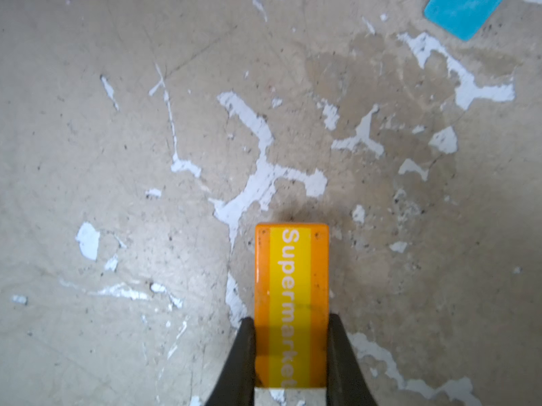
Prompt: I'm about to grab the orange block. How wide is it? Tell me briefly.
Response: Just about 0.027 metres.

